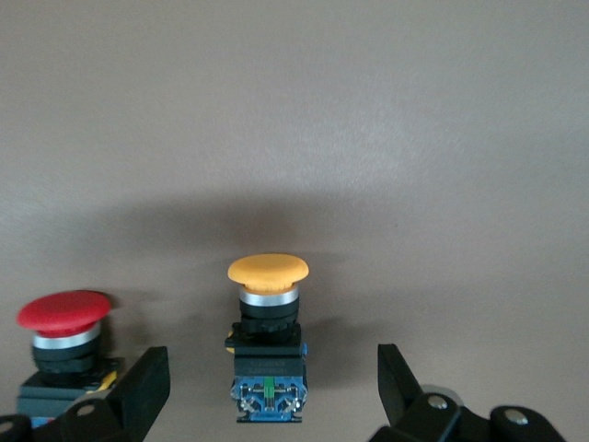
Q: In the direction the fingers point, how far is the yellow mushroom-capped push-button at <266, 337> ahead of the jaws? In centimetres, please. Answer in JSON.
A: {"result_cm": 1.2}
